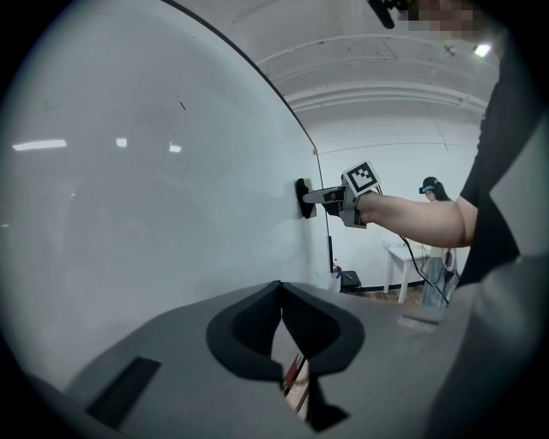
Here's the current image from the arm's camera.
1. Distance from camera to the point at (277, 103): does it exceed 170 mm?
yes
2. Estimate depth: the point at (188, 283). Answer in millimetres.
Roughly 94 mm.
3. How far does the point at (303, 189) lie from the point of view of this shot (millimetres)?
That's 345 mm.
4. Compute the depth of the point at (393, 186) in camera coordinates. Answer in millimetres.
It's about 1449 mm away.
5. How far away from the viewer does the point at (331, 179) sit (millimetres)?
Depth: 1832 mm.
